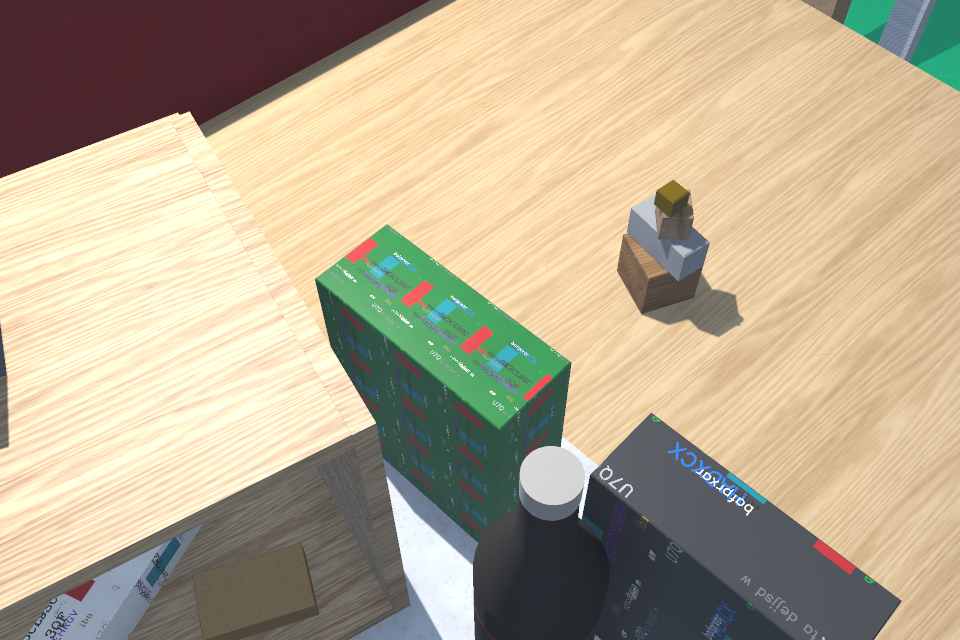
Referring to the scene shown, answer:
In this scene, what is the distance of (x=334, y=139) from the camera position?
1.003 metres

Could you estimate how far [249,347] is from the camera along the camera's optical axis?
526 mm

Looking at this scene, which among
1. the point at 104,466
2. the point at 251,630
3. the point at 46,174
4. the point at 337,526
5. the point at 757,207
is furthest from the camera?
the point at 757,207

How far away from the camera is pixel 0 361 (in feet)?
1.680

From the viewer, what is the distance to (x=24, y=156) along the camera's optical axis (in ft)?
2.943

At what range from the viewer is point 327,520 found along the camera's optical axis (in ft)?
2.441

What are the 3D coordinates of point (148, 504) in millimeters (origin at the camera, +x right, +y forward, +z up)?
(-161, 473, -89)

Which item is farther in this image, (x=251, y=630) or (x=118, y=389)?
(x=251, y=630)

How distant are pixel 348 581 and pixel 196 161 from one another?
0.320m

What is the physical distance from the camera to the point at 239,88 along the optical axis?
102.1 centimetres

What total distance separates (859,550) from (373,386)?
389mm

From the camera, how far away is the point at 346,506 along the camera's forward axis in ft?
2.249

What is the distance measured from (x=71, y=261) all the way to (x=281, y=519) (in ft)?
0.899

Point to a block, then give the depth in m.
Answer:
(671, 198), 0.773 m

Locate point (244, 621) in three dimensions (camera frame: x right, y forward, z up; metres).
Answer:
(-0.163, 0.678, -0.209)

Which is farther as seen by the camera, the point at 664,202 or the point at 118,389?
the point at 664,202

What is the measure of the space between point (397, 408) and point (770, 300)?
0.383m

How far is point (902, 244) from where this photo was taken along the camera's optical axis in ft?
3.007
